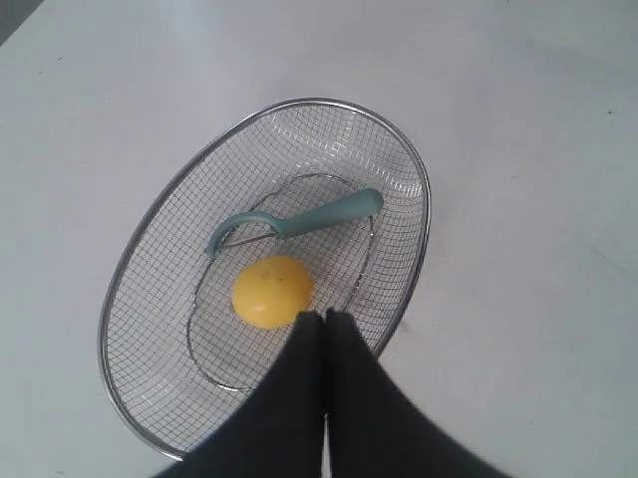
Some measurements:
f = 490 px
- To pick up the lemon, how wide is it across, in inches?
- About 2.4 inches, judging by the image.
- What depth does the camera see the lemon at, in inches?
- Maybe 14.5 inches.
